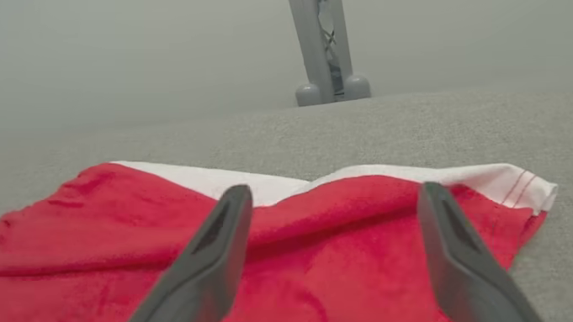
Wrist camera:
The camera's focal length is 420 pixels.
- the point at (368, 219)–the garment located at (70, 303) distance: 0.134 metres
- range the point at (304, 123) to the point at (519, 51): 0.415 metres
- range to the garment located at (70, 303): 0.187 metres
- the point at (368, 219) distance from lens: 0.199 metres
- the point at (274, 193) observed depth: 0.245 metres
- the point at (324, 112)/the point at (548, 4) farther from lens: the point at (548, 4)
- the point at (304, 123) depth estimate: 0.332 metres
